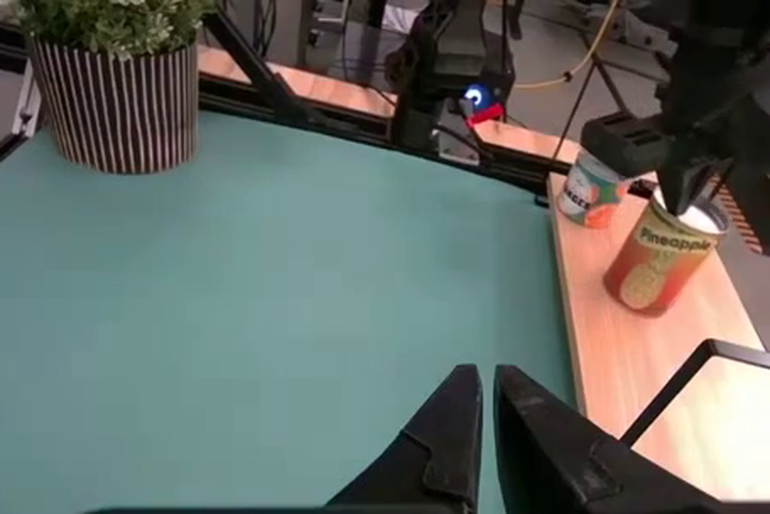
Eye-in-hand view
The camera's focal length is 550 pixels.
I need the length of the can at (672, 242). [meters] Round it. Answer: 0.10 m or so.
